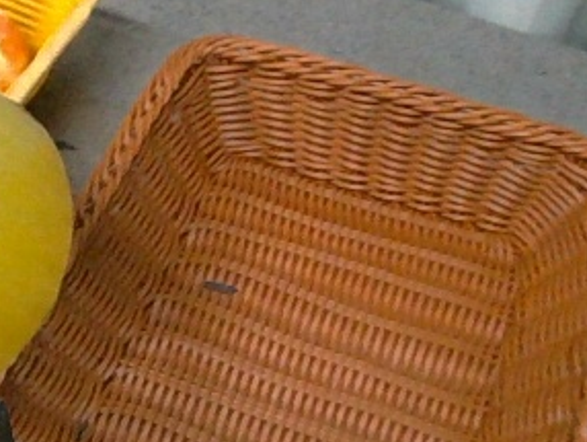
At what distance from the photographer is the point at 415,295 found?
414mm

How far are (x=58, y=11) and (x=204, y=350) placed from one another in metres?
0.224

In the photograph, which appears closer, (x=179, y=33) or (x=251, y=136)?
(x=251, y=136)

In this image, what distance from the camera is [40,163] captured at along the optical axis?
239 millimetres

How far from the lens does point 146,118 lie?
1.298 feet

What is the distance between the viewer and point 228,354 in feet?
1.268

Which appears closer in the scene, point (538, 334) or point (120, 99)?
point (538, 334)

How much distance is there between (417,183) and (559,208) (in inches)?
2.88

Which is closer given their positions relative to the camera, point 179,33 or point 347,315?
point 347,315

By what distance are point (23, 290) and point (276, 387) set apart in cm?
17.6

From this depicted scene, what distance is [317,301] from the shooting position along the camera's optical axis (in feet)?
1.332

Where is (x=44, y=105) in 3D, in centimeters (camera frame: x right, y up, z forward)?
(-14.8, 6.8, 48.2)

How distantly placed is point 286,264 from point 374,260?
1.80 inches

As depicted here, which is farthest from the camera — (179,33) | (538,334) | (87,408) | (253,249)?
(179,33)

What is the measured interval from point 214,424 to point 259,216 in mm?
117

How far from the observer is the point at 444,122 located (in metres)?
0.418

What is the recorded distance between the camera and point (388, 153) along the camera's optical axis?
43.6 cm

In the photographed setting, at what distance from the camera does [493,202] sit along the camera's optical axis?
0.437m

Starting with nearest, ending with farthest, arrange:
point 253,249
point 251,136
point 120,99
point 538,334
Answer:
point 538,334
point 253,249
point 251,136
point 120,99

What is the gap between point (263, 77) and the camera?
0.434m

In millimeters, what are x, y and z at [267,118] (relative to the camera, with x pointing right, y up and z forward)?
(-14, 56, 445)

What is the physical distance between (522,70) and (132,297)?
0.305 m

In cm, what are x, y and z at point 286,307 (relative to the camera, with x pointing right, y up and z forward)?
(-0.4, -4.3, 40.4)
